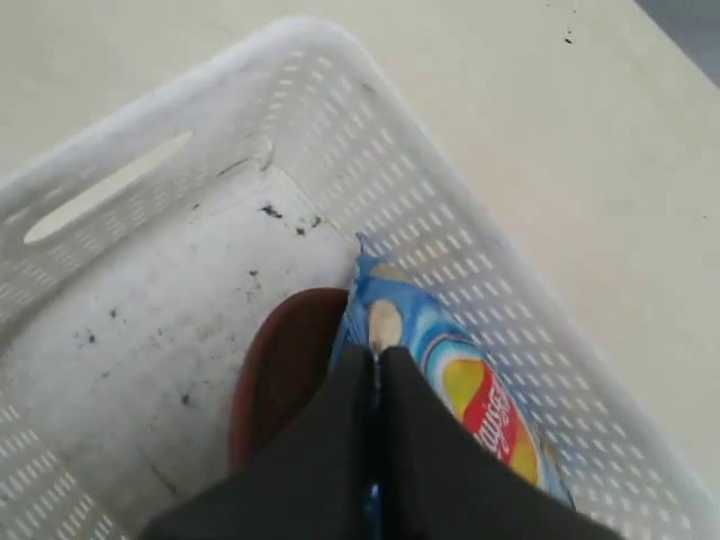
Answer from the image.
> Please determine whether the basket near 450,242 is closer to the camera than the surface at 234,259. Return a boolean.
True
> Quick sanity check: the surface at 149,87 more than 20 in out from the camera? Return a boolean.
False
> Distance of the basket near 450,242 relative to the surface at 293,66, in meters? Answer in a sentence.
The real-world distance between the surface at 293,66 and the basket near 450,242 is approximately 0.072 m.
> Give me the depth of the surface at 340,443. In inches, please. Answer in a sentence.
From where the picture was taken, the surface at 340,443 is about 3.0 in away.
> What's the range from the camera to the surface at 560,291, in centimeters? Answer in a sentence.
From the lens, the surface at 560,291 is about 27.7 cm away.
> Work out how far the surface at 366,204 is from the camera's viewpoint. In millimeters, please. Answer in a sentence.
The camera sees the surface at 366,204 at a depth of 201 mm.
